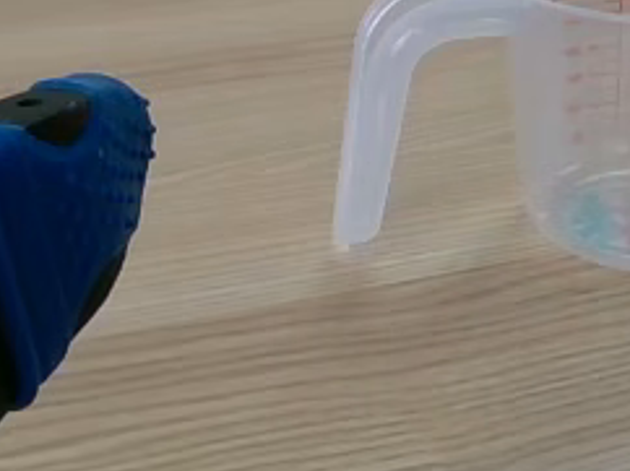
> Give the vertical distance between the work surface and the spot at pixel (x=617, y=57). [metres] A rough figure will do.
Its height is 0.08 m.
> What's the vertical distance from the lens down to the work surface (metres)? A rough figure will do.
The camera is at 0.18 m.
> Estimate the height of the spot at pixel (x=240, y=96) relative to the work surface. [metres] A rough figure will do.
It's 0.00 m up.
